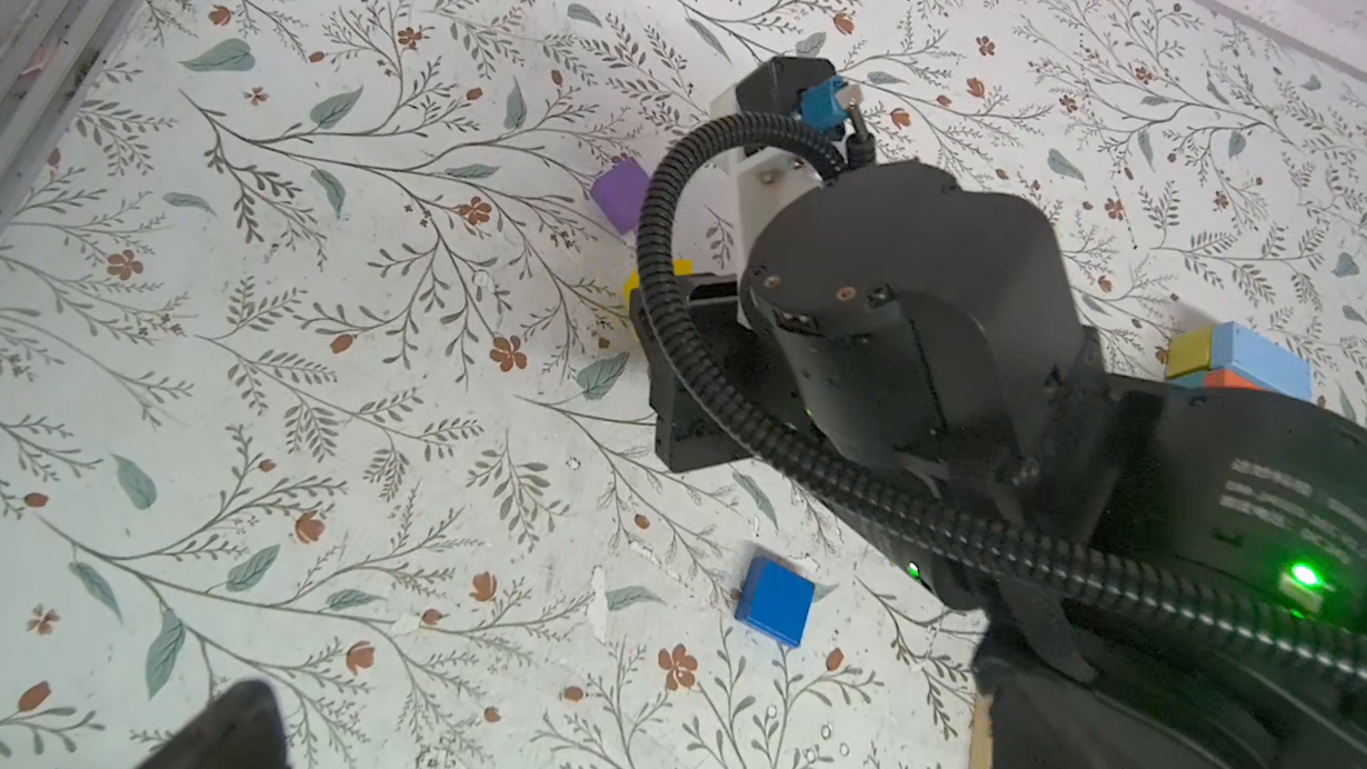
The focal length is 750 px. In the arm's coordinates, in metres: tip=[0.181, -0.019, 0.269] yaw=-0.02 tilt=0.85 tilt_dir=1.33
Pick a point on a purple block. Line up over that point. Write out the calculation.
Purple block: at (624, 183)
Where the gripper would land: (492, 631)
Gap right in the picture ≈ 0.057 m
Gap up in the picture ≈ 0.214 m
Picture right, in the arm's axes = (cos(yaw), sin(yaw)) = (cos(-0.02), sin(-0.02)) = (1.000, -0.020)
Picture up, in the arm's axes = (-sin(yaw), cos(yaw)) = (0.020, 1.000)
Move = gap right × picture right + gap up × picture up = 0.057 × (1.000, -0.020) + 0.214 × (0.020, 1.000) = (0.061, 0.213) m
Goal = tip + move = (0.181, -0.019) + (0.061, 0.213) = (0.242, 0.194) m
Distance to move = √(0.061² + 0.213²) = 0.222 m
Already lined up (within 0.02 m)? 0.222 ≥ 0.02, so no
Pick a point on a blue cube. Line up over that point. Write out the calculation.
Blue cube: at (779, 591)
Where the gripper would land: (492, 631)
Gap right in the picture ≈ 0.135 m
Gap up in the picture ≈ 0.015 m
Picture right, in the arm's axes = (cos(yaw), sin(yaw)) = (cos(-0.02), sin(-0.02)) = (1.000, -0.020)
Picture up, in the arm's axes = (-sin(yaw), cos(yaw)) = (0.020, 1.000)
Move = gap right × picture right + gap up × picture up = 0.135 × (1.000, -0.020) + 0.015 × (0.020, 1.000) = (0.135, 0.012) m
Goal = tip + move = (0.181, -0.019) + (0.135, 0.012) = (0.316, -0.007) m
Distance to move = √(0.135² + 0.012²) = 0.136 m
Already lined up (within 0.02 m)? 0.136 ≥ 0.02, so no
